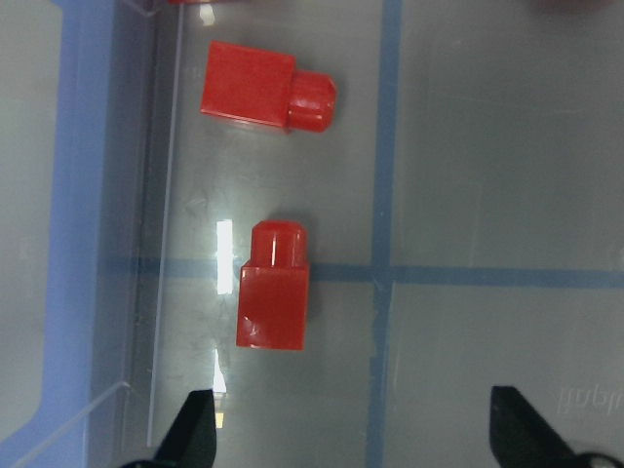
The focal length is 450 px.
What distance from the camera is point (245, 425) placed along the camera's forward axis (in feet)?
0.815

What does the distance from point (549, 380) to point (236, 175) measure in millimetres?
204

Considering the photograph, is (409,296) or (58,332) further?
(409,296)

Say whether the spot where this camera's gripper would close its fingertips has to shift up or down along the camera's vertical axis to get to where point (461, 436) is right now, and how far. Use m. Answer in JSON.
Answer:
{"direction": "down", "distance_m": 0.055}

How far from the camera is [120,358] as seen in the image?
0.781ft

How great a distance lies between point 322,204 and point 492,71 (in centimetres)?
11.0

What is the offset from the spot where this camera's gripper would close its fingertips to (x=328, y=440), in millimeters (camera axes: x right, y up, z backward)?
(-5, -56, -89)

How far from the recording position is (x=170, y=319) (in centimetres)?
24.2

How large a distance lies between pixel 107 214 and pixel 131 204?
17 mm

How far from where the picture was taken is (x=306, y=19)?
0.223m

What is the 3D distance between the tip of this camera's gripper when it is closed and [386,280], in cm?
9.1

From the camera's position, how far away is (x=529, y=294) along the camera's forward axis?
0.243 metres

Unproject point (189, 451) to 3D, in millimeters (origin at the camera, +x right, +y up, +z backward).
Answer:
(-33, -58, -119)

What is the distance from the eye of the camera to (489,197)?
0.777 ft

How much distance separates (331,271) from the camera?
0.788 ft

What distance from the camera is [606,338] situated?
0.246m

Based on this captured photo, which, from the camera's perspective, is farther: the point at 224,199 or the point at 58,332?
the point at 224,199

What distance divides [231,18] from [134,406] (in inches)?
8.28

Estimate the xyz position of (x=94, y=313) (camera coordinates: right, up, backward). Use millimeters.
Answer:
(-105, -38, -214)

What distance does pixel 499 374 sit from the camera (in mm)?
248

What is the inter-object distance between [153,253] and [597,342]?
0.245 m

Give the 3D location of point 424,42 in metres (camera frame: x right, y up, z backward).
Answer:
(0.054, 0.096, -0.226)

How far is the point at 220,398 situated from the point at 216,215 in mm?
100

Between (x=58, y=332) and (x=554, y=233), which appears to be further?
(x=554, y=233)

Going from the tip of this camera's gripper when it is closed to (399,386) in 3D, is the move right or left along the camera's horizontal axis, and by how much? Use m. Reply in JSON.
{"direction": "right", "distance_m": 0.034}
